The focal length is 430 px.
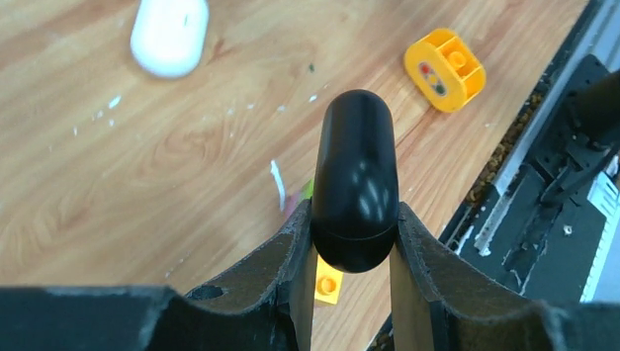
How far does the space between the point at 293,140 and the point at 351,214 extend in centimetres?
18.6

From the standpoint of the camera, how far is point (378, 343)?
27.1 cm

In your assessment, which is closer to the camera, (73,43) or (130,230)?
(130,230)

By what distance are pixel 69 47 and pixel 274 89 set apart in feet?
0.398

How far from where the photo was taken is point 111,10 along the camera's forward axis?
27.7cm

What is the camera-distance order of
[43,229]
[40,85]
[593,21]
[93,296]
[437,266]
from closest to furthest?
1. [93,296]
2. [437,266]
3. [43,229]
4. [40,85]
5. [593,21]

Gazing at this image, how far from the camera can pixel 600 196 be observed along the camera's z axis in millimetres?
388

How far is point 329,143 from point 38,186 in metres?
0.176

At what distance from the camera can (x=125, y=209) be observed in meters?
0.244

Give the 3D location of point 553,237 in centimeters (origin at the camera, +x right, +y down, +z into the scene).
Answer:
(20.8, 5.4, 34.5)

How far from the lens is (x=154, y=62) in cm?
25.7

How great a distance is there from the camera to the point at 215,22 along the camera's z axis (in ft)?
0.982

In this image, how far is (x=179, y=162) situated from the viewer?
262 mm

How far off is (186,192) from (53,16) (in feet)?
0.425

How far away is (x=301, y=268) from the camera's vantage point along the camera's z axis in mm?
93

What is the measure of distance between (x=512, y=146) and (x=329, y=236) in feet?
1.054

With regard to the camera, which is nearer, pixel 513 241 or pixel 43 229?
pixel 43 229

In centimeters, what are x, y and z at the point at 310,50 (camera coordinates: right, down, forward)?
(0.1, -9.4, 32.0)

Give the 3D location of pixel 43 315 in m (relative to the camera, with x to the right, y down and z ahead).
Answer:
(-0.021, 0.011, 0.036)

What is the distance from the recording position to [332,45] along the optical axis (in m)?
0.330

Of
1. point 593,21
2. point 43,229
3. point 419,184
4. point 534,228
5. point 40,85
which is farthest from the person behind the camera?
point 593,21

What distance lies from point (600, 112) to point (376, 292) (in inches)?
11.01
